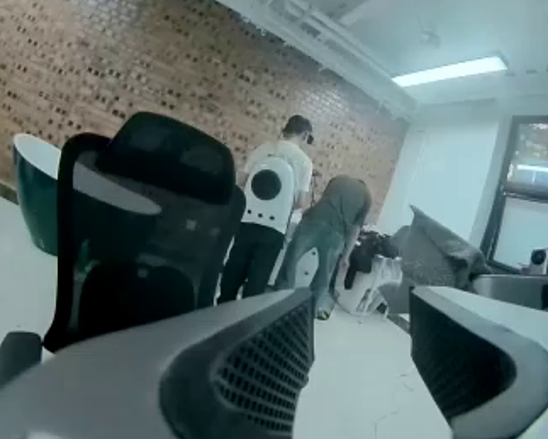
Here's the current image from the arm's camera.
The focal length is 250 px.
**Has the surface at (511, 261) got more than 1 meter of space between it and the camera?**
yes

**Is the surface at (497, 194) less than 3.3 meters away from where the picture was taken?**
yes

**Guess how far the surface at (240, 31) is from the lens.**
about 2.18 meters

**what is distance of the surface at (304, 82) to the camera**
about 2.49 meters

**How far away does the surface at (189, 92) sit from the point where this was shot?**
about 2.24 meters

